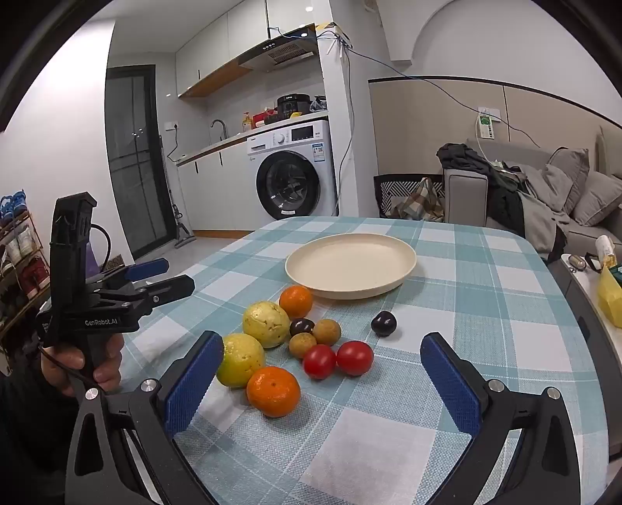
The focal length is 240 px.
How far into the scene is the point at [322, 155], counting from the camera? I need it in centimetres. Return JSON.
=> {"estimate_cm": 126.0}
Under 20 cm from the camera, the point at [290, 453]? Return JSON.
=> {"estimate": true}
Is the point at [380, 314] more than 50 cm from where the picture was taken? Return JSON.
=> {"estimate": false}
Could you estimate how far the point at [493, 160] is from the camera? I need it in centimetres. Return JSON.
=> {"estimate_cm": 115.1}
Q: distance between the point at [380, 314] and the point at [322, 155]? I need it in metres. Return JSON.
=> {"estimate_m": 1.238}
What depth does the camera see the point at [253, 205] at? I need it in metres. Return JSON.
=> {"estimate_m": 1.757}
